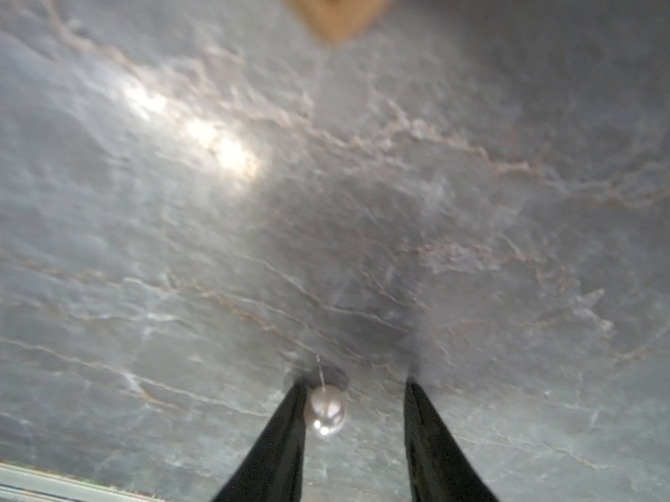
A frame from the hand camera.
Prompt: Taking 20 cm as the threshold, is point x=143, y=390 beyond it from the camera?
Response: no

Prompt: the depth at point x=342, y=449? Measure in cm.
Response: I'd estimate 11.8 cm.

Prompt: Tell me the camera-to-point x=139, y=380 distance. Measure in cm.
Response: 9.6 cm from the camera.

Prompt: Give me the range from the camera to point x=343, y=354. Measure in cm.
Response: Point x=343, y=354 sits about 8.6 cm away.

